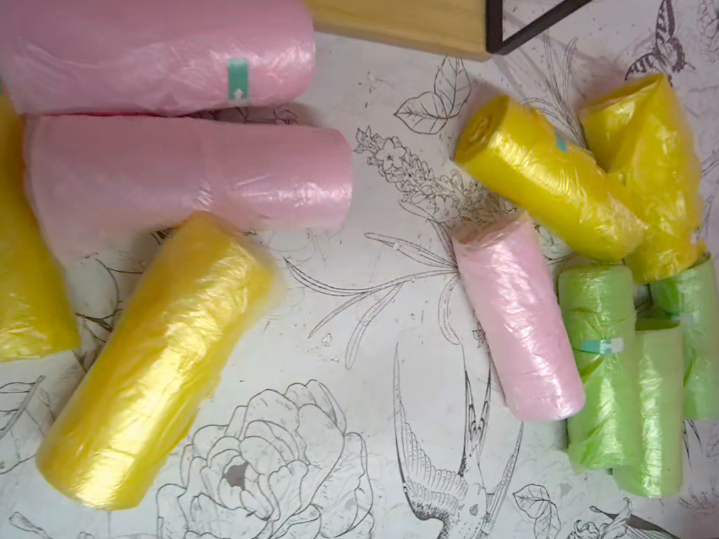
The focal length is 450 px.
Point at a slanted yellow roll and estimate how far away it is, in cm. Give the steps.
Position in the image: (636, 125)
Edge pixels: (619, 189), (700, 163)
Size in pixels = sqrt((700 - 619)**2 + (189 - 163)**2) = 85 px
Actual size ~ 6.2 cm
Distance from the camera = focal length * actual size / size in pixels = 450 * 6.2 / 85 = 32.8 cm
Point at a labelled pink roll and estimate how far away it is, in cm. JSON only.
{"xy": [98, 44], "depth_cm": 19.2}
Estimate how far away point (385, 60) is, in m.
0.289
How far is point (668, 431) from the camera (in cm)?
36.1
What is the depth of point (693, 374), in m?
0.379
